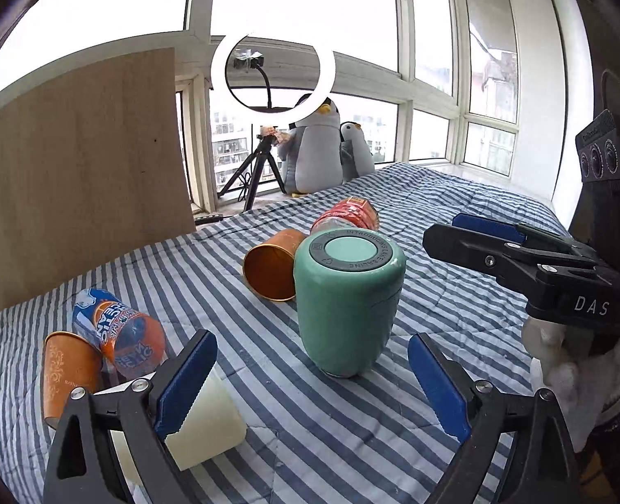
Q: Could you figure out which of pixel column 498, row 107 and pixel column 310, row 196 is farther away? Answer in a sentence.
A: Seen from the camera, of pixel column 498, row 107 and pixel column 310, row 196 the further one is pixel column 498, row 107.
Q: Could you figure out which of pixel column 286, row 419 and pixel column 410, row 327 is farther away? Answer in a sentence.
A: Seen from the camera, of pixel column 286, row 419 and pixel column 410, row 327 the further one is pixel column 410, row 327.
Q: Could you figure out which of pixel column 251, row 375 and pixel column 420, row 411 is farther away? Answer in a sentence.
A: Seen from the camera, of pixel column 251, row 375 and pixel column 420, row 411 the further one is pixel column 251, row 375.
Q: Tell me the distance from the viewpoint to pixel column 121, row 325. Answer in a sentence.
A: In camera coordinates, pixel column 121, row 325 has a depth of 6.6 inches.
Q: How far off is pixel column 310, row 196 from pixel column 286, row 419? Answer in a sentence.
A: The segment joining pixel column 286, row 419 and pixel column 310, row 196 has a length of 20.6 inches.
